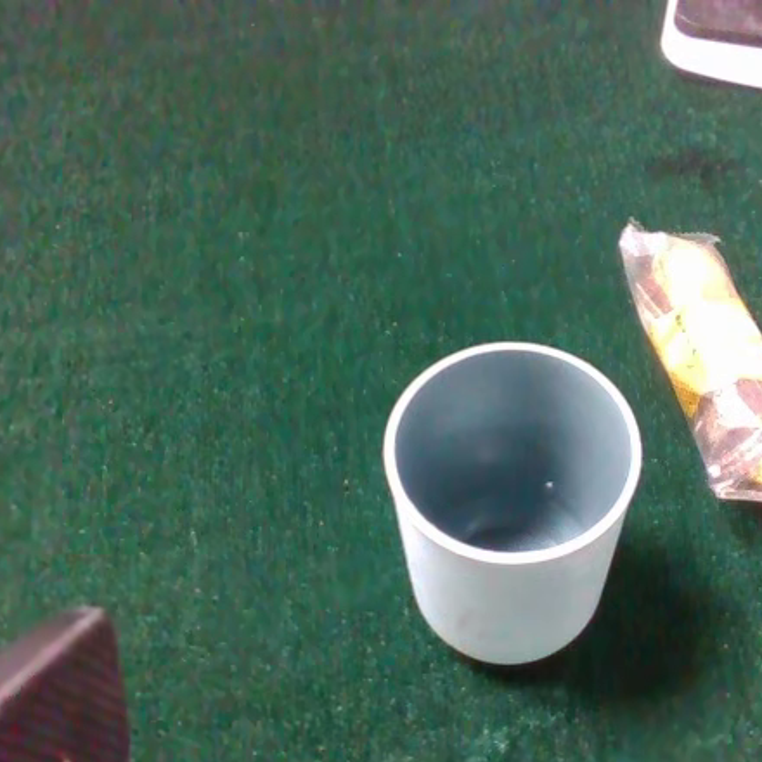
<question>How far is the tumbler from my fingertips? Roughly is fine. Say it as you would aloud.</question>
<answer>twenty-six centimetres</answer>
